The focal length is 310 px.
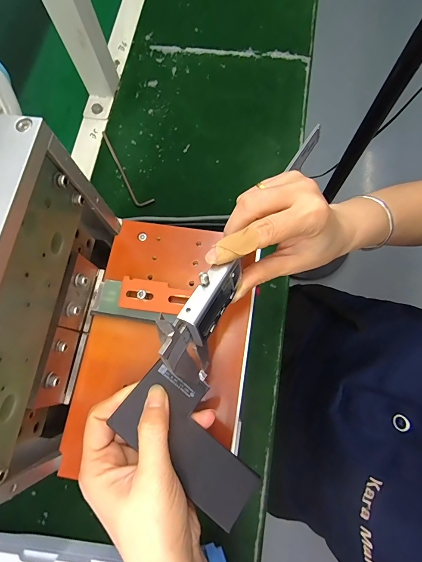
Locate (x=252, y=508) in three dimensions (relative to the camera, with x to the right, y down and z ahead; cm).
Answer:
(4.6, 24.8, 33.9)

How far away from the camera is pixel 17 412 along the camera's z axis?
0.666ft

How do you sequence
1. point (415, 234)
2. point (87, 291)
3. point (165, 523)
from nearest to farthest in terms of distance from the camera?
point (165, 523)
point (87, 291)
point (415, 234)

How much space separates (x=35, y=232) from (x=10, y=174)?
0.037m

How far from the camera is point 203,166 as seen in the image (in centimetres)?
45.5

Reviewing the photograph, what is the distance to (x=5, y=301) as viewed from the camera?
178 millimetres

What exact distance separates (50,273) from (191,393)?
132 mm

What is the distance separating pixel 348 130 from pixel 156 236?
0.650m

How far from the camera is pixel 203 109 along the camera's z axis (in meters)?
0.477

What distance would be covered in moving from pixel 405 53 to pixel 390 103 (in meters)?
0.116

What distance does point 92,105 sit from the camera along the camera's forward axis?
19.13 inches

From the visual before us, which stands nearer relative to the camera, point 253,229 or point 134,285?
point 253,229

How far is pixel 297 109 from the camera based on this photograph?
0.469 meters

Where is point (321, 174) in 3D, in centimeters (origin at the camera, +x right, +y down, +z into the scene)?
(30.2, -29.3, 85.3)

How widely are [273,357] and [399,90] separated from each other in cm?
58.5

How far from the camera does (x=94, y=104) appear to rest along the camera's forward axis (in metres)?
0.484

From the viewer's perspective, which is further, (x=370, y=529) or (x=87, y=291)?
(x=87, y=291)

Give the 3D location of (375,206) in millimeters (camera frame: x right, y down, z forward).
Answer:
(157, -72, 299)

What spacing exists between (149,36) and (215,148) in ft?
0.838

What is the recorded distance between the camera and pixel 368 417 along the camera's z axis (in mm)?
255

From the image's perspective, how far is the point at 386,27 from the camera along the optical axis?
50.8 cm

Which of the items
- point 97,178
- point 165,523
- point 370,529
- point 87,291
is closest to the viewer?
point 165,523
